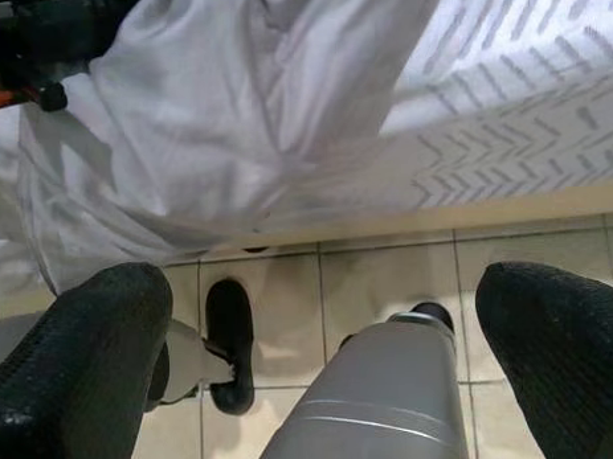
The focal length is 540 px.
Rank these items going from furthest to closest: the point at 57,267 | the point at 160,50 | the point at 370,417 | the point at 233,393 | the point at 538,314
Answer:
the point at 233,393 → the point at 57,267 → the point at 160,50 → the point at 370,417 → the point at 538,314

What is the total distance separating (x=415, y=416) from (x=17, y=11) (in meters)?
0.241

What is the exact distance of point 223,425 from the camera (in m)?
0.722

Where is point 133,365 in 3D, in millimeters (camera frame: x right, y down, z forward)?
(-27, 21, 82)

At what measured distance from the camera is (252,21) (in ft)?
0.886

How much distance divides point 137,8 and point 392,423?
0.222m

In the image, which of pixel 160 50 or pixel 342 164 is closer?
pixel 160 50

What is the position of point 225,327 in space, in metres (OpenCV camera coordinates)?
(-0.108, 0.131, 0.713)

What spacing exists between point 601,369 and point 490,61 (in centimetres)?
26.4

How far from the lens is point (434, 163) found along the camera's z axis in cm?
38.5

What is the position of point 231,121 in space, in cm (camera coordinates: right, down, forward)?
(-3.9, -5.6, 27.8)

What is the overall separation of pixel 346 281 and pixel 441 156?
36.6 centimetres

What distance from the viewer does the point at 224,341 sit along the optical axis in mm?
710

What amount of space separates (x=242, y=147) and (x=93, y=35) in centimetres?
9.0

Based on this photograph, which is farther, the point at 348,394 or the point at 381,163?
the point at 381,163

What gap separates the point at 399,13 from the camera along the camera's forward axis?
29.8cm

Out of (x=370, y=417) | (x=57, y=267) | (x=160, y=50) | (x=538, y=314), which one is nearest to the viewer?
(x=538, y=314)

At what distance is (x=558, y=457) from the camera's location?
0.078 m

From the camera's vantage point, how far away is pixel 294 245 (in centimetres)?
74.2

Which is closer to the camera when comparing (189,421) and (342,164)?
(342,164)

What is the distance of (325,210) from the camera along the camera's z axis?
46.6 centimetres

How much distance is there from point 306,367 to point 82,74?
1.736 feet

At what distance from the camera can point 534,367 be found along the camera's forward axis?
3.32 inches
